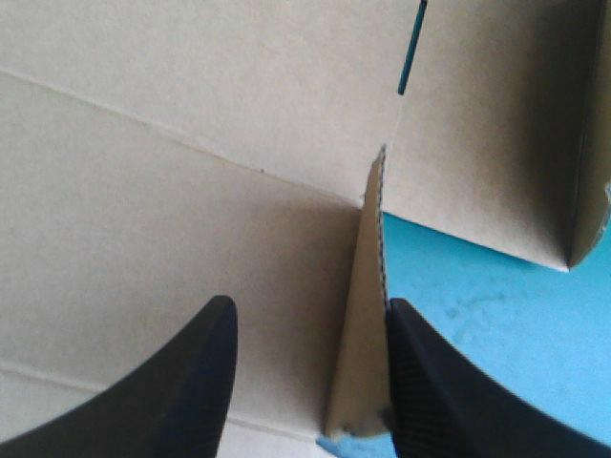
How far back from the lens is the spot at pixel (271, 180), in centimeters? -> About 20.7 centimeters
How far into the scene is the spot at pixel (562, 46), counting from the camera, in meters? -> About 0.280 meters
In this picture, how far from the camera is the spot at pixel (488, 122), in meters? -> About 0.252 meters
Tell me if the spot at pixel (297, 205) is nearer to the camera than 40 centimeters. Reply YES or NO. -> YES
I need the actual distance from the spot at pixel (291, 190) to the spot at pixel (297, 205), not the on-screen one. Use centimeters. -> About 0.7 centimeters
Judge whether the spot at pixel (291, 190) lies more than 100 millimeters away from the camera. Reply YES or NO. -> YES
